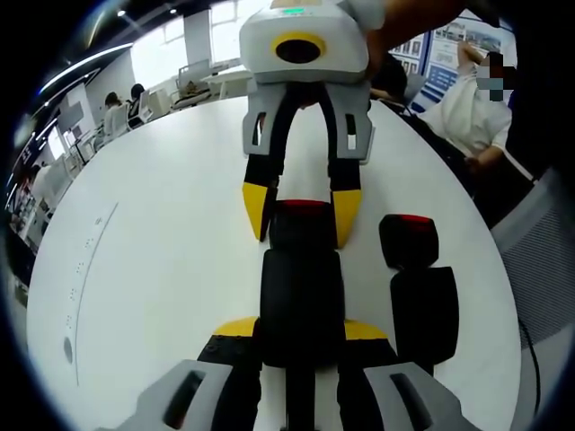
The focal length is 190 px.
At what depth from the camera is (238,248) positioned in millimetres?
158

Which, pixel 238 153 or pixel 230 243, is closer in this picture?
pixel 230 243

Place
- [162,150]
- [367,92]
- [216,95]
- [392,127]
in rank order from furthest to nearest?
[216,95]
[392,127]
[162,150]
[367,92]

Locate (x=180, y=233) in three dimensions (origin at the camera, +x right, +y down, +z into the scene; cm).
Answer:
(-11.8, 0.2, 16.6)

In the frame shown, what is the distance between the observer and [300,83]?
117mm

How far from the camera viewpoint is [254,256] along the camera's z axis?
154mm

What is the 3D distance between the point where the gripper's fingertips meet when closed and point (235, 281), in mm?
60

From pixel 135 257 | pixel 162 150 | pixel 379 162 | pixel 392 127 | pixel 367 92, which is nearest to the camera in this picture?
pixel 367 92

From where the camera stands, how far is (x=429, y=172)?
23.6 centimetres

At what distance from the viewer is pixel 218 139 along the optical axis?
28.1 centimetres

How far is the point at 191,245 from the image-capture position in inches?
6.25

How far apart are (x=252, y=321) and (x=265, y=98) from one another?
0.516 feet

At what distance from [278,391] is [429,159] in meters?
0.385

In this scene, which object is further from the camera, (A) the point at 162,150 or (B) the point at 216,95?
(B) the point at 216,95

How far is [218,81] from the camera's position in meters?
1.319

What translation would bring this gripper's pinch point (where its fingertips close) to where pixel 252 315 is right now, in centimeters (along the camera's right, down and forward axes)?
(-3.6, 0.2, 1.0)

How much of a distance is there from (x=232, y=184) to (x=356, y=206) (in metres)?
0.143

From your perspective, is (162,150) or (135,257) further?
(162,150)

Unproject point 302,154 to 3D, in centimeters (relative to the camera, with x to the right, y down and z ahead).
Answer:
(0.7, -10.4, 24.2)

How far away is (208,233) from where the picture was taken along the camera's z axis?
16.7 cm

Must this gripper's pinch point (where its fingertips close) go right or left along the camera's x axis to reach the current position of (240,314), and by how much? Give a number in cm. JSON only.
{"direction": "left", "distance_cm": 4.5}

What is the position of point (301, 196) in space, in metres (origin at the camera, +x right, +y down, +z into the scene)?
(0.005, -0.037, 0.194)

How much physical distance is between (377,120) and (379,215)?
0.303 m

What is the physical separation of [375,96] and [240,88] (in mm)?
1546

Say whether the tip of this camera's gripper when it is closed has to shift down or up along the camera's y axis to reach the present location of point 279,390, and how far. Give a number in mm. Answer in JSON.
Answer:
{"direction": "down", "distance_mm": 47}

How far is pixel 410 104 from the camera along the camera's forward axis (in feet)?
3.689

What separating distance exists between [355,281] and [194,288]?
5.13 inches
